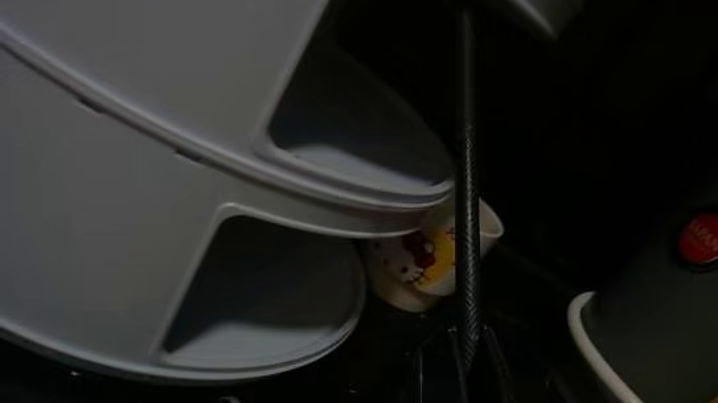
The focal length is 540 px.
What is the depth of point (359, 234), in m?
0.202
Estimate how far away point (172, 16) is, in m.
0.141
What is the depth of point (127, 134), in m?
0.154
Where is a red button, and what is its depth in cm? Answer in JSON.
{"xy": [706, 235], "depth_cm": 36.1}
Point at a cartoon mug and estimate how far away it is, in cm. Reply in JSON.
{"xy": [413, 266], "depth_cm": 35.5}
